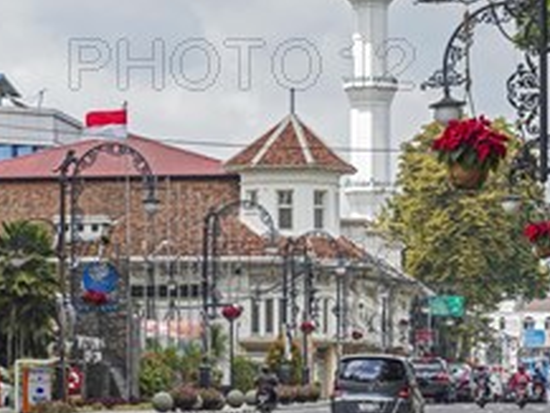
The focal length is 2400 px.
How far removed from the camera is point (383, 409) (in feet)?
167

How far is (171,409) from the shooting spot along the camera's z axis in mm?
74858

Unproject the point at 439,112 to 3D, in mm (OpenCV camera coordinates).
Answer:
(2043, -1162, 29713)

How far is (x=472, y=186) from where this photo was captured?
73.3 ft

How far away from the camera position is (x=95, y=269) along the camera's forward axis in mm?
68625

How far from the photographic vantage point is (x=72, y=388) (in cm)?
7495

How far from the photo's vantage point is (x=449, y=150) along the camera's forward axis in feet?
71.8

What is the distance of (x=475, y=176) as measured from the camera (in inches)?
863

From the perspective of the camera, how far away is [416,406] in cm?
5242

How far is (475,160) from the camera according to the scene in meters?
21.8
